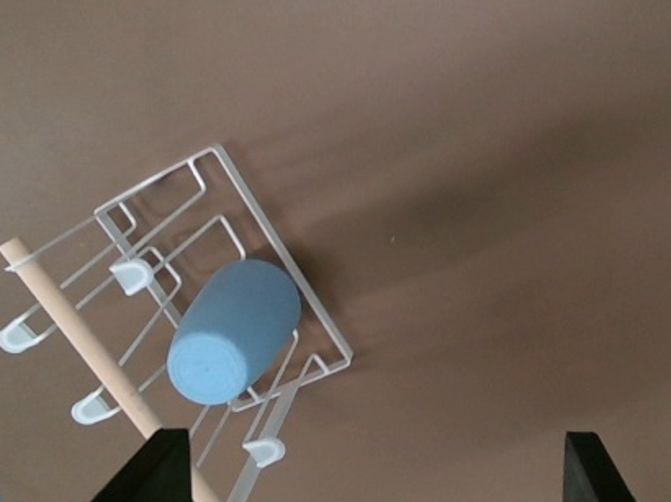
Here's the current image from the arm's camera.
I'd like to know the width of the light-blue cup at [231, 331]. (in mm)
Probably around 75 mm.
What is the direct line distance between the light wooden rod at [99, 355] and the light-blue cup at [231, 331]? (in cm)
I get 8.2 cm.
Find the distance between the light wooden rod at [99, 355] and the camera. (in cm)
Somewhere near 39.4 cm.
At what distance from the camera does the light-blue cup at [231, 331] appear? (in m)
0.431 m.
